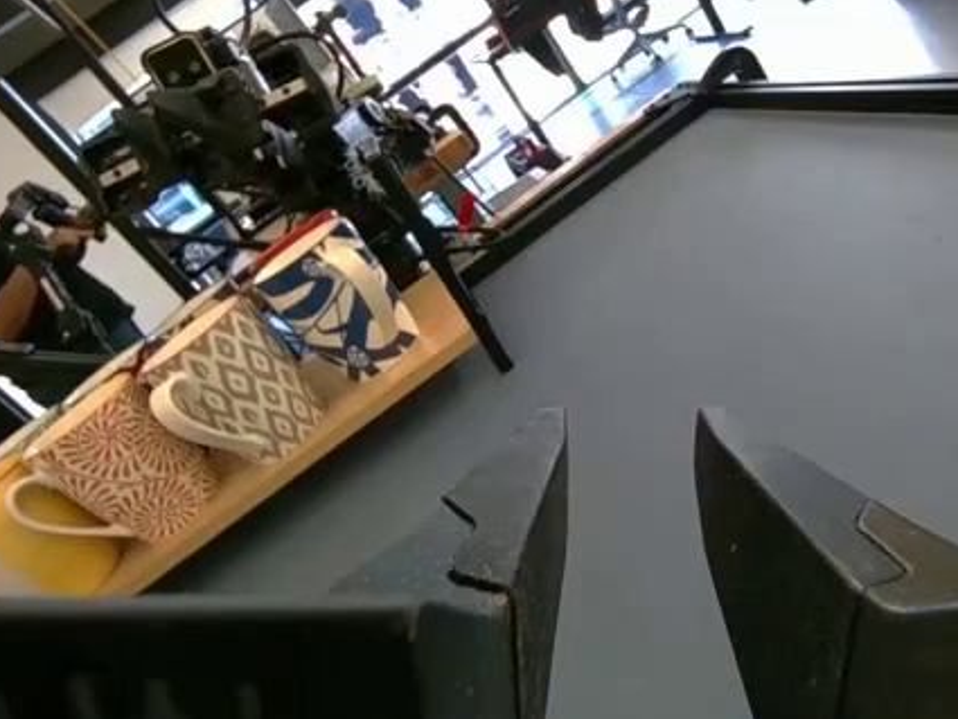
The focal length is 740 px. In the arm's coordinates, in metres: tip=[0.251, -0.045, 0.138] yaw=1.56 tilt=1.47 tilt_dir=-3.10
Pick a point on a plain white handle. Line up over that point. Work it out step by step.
Plain white handle: pixel (339, 255)
Where the gripper would land: below the picture
Error right in the picture ≈ -0.204 m
Error up in the picture ≈ 0.368 m
Picture right, in the arm's axes = (cos(yaw), sin(yaw)) = (cos(1.56), sin(1.56)) = (0.011, 1.000)
Picture up, in the arm's axes = (-sin(yaw), cos(yaw)) = (-1.000, 0.011)
Move = error right × picture right + error up × picture up = -0.204 × (0.011, 1.000) + 0.368 × (-1.000, 0.011) = (-0.370, -0.200) m
New position = tip + move = (0.251, -0.045) + (-0.370, -0.200) = (-0.119, -0.245) m
Length of the move = √((-0.370)² + (-0.200)²) = 0.421 m
Lined up before moving (within 0.02 m)? 0.421 ≥ 0.02, so no
